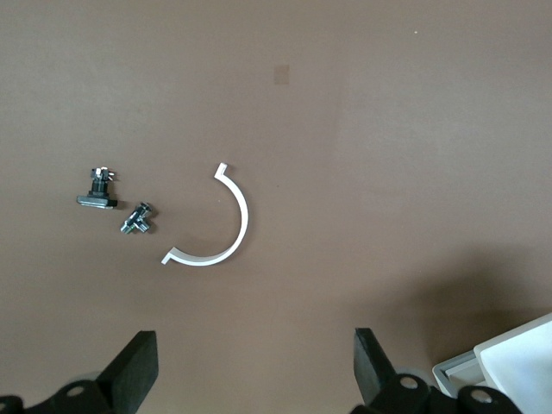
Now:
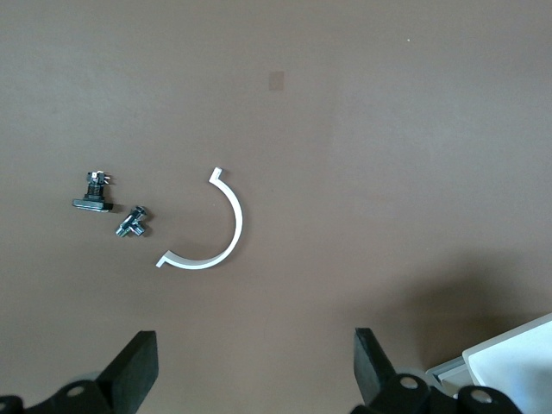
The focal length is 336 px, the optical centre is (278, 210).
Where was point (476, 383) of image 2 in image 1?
[486, 379]
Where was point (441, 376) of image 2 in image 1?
[448, 371]
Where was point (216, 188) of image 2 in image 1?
[222, 184]
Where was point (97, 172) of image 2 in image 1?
[101, 169]
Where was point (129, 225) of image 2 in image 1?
[134, 222]
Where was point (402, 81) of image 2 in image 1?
[409, 74]
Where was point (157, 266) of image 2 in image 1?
[162, 262]
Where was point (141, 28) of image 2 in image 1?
[144, 21]
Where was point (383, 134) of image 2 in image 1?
[390, 128]
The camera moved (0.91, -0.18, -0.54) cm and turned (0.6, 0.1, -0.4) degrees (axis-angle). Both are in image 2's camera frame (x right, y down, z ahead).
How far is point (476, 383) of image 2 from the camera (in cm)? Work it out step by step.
In image 1: (486, 379)
Lens distortion: small
Without the rotation = (486, 379) rotated by (-0.6, -0.1, 0.4) degrees = (485, 385)
Parallax in x = 485 − 476 = 9 px, too small to triangulate
Depth by eye ≈ 40.4 cm
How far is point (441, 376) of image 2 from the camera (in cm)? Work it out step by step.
In image 1: (448, 371)
Lens distortion: small
Without the rotation = (448, 371) rotated by (-0.6, -0.1, 0.4) degrees = (447, 376)
Parallax in x = 447 − 441 = 6 px, too small to triangulate
Depth by eye ≈ 57.9 cm
